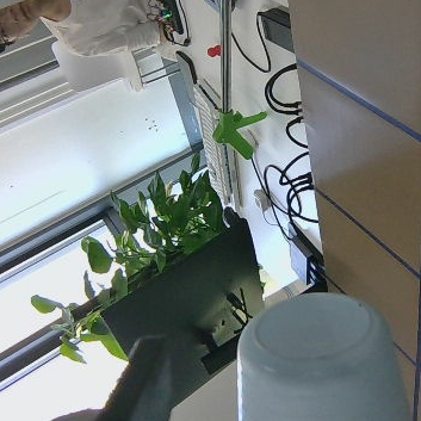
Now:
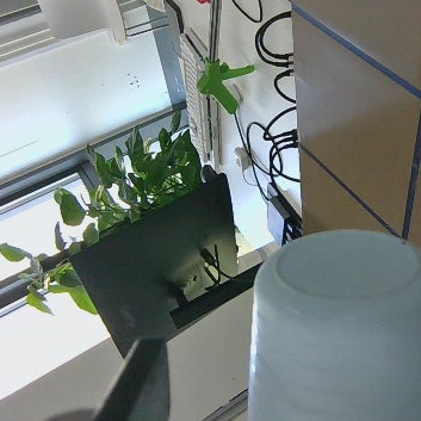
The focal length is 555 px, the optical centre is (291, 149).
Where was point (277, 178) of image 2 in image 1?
[296, 218]
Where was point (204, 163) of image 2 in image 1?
[225, 206]
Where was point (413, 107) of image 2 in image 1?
[418, 152]
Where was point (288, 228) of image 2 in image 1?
[311, 266]
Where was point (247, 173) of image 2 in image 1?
[267, 214]
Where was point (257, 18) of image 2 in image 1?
[265, 68]
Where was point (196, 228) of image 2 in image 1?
[220, 273]
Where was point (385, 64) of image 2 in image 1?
[389, 113]
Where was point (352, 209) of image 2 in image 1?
[370, 248]
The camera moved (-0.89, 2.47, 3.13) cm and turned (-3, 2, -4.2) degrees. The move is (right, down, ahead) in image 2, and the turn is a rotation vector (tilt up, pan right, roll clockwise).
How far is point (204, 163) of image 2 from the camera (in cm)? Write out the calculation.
Match in image 1: (225, 206)
Lens distortion: small
Without the rotation = (225, 206) rotated by (3, -2, 4.2) degrees = (203, 171)
Shift in y = 171 - 163 = 8 px, too small to triangulate
Depth by eye ≈ 161.6 cm
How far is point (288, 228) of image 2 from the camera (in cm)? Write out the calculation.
Match in image 1: (311, 266)
Lens distortion: small
Without the rotation = (311, 266) rotated by (3, -2, 4.2) degrees = (284, 236)
Shift in y = 236 - 228 = 8 px, too small to triangulate
Depth by eye ≈ 121.8 cm
